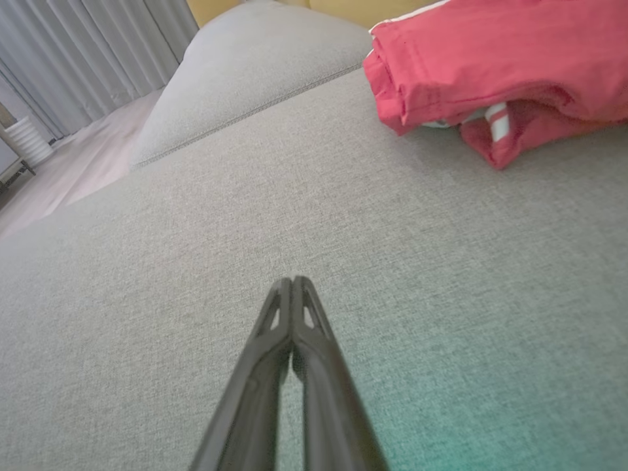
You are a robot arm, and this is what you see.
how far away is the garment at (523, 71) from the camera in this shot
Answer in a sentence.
Its depth is about 15.8 cm.
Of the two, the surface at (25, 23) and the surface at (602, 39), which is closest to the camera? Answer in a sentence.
That would be the surface at (602, 39).
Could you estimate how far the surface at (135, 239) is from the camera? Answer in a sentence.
It's 23.9 cm away.
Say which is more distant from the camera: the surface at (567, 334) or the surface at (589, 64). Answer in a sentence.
It would be the surface at (589, 64).
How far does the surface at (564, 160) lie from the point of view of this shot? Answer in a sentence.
The depth is 17.6 cm.
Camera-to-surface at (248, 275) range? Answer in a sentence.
It's roughly 17.7 cm from the lens.
